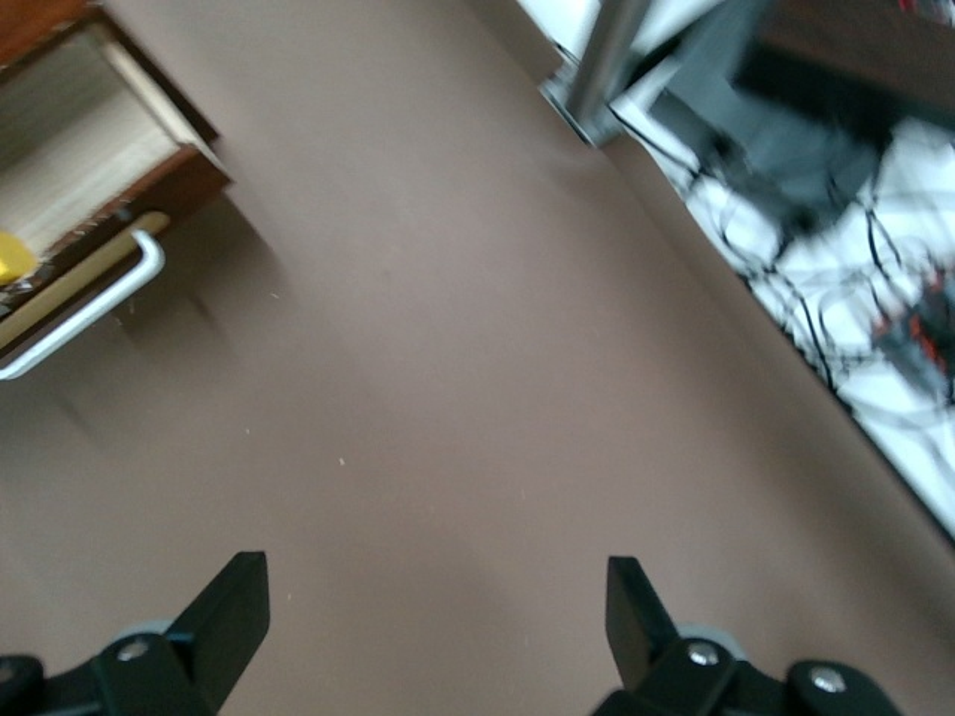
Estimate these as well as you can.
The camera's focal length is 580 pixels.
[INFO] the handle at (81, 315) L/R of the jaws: left
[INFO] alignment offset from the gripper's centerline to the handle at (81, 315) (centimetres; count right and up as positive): (-28.3, 6.2)
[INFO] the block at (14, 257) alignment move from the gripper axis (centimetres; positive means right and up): (-33.0, 10.5)
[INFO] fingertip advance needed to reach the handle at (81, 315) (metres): 0.271
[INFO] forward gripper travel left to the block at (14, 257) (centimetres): 27.3
